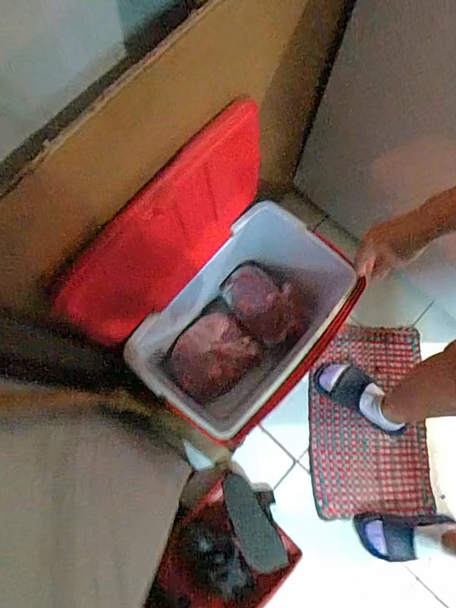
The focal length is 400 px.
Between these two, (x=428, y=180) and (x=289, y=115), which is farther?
(x=428, y=180)

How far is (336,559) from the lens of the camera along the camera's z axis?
37.82 inches

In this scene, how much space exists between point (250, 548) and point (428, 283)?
822 millimetres

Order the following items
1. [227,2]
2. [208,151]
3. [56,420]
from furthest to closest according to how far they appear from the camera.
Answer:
[56,420]
[208,151]
[227,2]

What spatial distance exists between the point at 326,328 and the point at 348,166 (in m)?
0.482

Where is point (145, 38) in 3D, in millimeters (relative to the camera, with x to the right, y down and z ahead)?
(-125, -401, 616)

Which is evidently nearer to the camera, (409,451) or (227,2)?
(227,2)

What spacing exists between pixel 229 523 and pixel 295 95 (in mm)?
967

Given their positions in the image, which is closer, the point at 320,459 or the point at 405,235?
the point at 405,235

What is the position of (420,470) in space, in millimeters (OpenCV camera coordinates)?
(493, 428, 1024)

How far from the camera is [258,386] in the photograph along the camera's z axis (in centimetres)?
99.1

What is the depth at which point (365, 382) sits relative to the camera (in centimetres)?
106.7

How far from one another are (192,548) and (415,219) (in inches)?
33.73

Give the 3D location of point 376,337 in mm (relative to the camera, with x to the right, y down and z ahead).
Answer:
(410, 93, 1113)

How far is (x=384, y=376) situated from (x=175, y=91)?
0.873 metres

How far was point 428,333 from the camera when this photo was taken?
1101mm

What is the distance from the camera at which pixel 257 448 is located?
103.7cm

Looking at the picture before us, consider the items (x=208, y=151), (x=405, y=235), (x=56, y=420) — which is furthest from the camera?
(x=56, y=420)

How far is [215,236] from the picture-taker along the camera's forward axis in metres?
0.785

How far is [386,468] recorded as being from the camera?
1026 mm

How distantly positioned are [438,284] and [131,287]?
843 millimetres

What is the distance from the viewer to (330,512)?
3.266ft

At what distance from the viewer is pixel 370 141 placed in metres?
0.960
